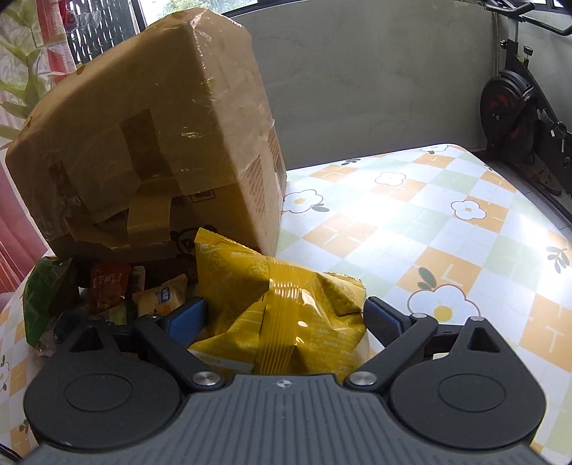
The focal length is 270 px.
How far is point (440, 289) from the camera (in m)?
0.175
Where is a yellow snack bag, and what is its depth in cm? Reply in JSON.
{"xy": [279, 317], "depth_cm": 9.8}
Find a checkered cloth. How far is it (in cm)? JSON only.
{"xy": [438, 236], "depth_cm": 21.8}
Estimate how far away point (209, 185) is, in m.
0.180
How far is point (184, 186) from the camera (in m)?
0.179
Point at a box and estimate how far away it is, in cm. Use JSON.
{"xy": [153, 144], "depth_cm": 16.1}
